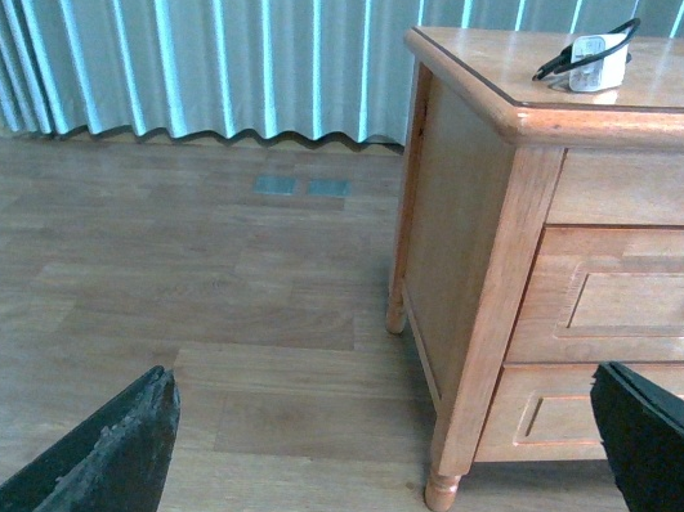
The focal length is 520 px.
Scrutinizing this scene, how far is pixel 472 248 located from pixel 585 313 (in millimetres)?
119

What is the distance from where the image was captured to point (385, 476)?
698 millimetres

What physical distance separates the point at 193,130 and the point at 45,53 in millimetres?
552

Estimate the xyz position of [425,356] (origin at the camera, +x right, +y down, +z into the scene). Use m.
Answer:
(0.117, 0.142, 0.714)

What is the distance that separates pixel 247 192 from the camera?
1.580 metres

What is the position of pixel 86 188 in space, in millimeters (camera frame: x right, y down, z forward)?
(-788, -208, 1577)

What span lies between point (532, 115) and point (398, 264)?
0.552 metres

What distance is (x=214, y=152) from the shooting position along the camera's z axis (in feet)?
6.217

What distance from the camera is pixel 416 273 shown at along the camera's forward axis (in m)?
0.799

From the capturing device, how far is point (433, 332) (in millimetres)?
673

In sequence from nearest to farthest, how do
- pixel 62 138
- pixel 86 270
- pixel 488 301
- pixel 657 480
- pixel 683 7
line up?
pixel 657 480, pixel 488 301, pixel 86 270, pixel 683 7, pixel 62 138

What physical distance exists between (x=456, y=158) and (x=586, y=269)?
0.613 feet

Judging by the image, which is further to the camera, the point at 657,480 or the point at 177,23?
the point at 177,23

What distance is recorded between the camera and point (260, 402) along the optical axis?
0.817 metres

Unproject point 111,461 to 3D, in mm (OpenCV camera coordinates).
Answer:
(-33, 30, 72)

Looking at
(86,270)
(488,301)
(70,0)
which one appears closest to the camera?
(488,301)

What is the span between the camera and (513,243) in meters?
0.429

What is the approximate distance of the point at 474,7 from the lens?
1.735 meters

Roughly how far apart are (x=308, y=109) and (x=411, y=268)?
4.177 feet

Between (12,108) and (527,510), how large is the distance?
2143 millimetres

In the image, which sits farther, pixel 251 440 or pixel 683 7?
pixel 683 7

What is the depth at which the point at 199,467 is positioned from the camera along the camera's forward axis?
0.701m
